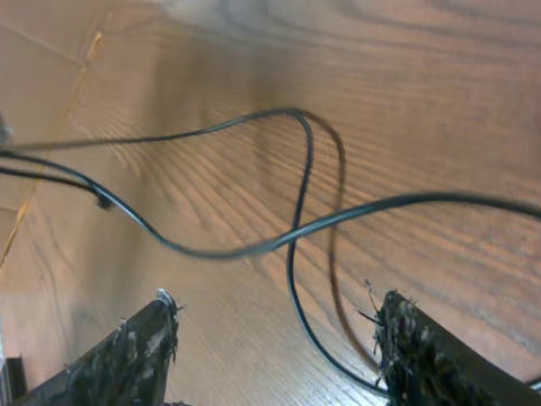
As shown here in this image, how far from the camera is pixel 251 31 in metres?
0.400

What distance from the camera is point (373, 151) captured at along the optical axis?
25.3 centimetres

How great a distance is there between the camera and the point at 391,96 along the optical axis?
0.256 m

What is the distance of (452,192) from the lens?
21.0 cm

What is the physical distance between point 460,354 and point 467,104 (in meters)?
0.195

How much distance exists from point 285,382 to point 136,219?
0.958ft

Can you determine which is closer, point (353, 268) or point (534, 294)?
point (534, 294)

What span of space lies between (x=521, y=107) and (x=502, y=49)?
0.135 ft

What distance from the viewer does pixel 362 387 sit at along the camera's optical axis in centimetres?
21.5

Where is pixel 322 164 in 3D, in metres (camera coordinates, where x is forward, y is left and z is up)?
(0.281, -0.040, 0.030)

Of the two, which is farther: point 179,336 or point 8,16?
point 8,16

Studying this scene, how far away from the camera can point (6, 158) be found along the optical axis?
2.668 feet

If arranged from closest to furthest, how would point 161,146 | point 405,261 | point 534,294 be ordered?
1. point 534,294
2. point 405,261
3. point 161,146

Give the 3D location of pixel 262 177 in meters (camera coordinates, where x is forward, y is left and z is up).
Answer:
(0.324, 0.008, 0.022)

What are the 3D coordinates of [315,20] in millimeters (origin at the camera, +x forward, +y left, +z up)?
(333, -41, 167)

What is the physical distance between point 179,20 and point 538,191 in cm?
52.5

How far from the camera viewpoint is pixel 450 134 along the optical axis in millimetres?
220

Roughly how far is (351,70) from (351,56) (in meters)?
0.013

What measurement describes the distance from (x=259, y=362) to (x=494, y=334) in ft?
0.516

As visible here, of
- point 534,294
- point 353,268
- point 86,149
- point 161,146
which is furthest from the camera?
point 86,149

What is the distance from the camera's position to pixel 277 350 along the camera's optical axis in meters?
0.262

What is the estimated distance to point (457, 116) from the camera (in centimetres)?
22.1
